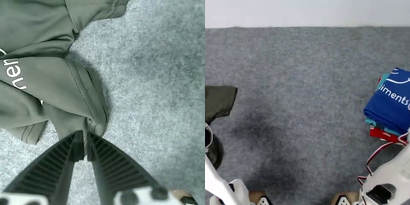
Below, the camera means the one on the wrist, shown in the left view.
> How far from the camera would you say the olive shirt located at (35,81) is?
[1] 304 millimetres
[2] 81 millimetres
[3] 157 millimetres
[3] 157 millimetres
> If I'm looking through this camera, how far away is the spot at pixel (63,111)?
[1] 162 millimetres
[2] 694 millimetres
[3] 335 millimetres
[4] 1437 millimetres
[1] 162 millimetres
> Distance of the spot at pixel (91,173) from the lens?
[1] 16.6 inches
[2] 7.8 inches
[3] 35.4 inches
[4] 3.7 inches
[2] 7.8 inches
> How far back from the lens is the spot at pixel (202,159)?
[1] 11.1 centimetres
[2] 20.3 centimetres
[2] 20.3 centimetres
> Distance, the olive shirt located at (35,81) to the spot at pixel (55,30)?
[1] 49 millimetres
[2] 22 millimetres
[1] 49 millimetres
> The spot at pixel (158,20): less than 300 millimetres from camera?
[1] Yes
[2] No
[1] Yes
